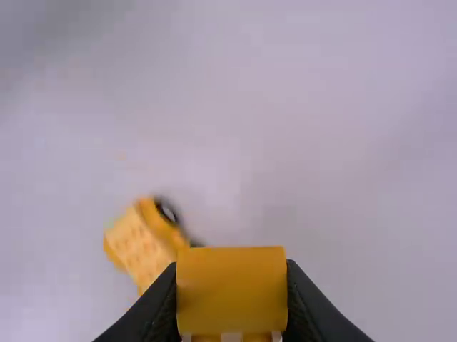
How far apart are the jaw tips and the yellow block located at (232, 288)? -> 0.017 metres
